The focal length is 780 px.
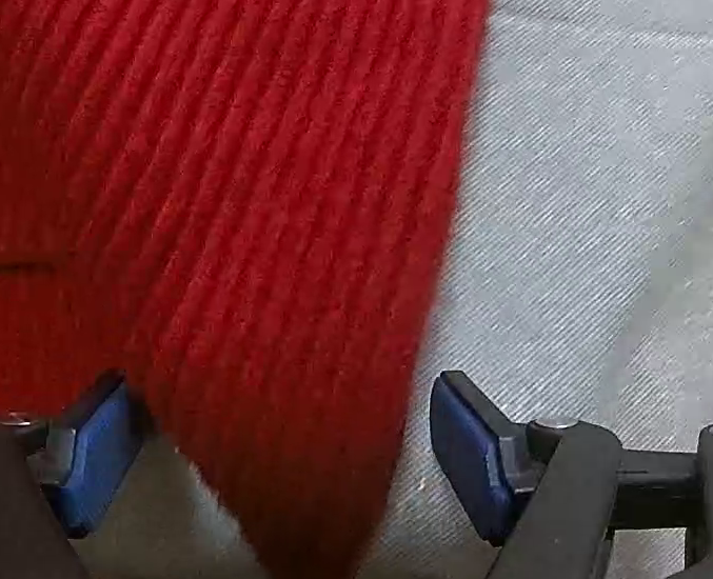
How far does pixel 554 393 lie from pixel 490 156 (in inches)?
2.51

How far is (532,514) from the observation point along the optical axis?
7.9 centimetres

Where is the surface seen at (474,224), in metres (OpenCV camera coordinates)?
(0.030, -0.016, 0.201)

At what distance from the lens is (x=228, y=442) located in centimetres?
14.4

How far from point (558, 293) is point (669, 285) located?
3.3 cm

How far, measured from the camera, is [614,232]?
0.20m

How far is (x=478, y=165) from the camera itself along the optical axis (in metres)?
0.20

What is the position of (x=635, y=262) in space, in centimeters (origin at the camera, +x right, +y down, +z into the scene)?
(7.5, -0.6, 20.4)

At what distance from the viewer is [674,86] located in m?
0.22

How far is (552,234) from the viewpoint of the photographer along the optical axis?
0.20m

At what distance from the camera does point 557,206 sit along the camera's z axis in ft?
0.67

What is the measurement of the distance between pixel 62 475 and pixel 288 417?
5.8 cm

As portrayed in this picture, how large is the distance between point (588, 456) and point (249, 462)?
73mm

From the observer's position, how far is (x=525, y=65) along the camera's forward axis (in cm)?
21.2

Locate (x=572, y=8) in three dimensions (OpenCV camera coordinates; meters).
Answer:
(0.065, -0.081, 0.217)

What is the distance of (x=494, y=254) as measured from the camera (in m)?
0.20
